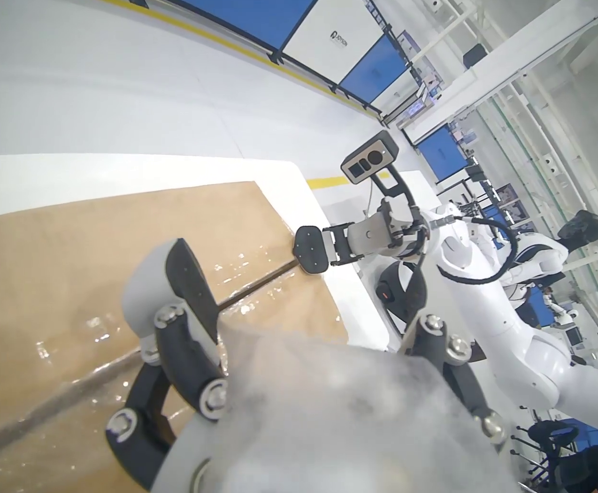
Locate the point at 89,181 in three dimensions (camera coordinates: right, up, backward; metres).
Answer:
(-0.301, 0.093, -0.316)

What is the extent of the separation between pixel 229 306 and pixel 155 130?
140.9cm

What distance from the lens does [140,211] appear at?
0.618 ft

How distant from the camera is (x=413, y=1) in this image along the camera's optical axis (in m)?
4.19

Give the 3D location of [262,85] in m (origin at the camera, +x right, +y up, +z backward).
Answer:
(-0.365, 1.603, -2.221)

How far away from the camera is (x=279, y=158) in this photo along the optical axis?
6.152 ft

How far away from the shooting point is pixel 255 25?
7.130 ft

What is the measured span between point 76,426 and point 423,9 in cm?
714.5

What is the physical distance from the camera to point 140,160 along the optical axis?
1.250ft

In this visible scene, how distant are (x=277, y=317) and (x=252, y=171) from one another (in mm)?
423

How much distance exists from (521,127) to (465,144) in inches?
54.32

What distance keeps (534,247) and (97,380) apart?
1964 millimetres

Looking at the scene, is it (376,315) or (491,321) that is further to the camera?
(376,315)

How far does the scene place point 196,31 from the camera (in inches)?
72.47

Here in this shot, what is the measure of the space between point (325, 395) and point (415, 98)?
6.74 m

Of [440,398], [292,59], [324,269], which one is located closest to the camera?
[440,398]

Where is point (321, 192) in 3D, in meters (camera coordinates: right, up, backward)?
(0.213, 0.510, -2.136)

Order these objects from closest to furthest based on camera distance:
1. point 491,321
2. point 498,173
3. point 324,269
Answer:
point 324,269
point 491,321
point 498,173

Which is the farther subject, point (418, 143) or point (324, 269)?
point (418, 143)

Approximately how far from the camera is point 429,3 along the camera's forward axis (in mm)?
4269

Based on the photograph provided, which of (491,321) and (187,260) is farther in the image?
(491,321)

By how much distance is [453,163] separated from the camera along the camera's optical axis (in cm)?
575.1

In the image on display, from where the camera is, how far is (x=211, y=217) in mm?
230
